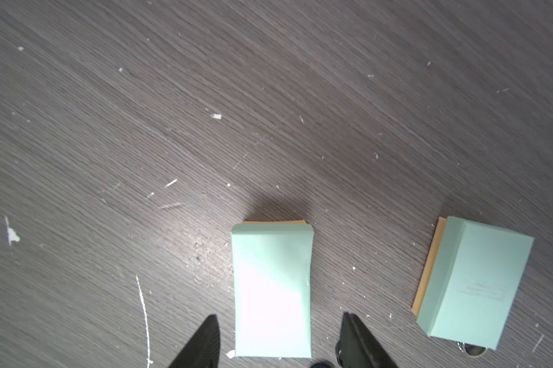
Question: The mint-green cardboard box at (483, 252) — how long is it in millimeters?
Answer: about 80 mm

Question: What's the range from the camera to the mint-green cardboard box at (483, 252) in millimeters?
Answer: about 156 mm

